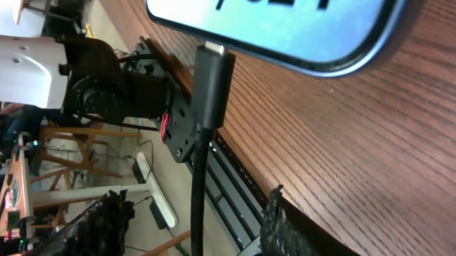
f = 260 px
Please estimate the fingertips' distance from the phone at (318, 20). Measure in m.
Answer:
Around 0.076 m
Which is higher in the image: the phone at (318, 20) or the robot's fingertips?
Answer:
The phone at (318, 20)
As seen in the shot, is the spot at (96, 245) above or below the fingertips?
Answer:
Below
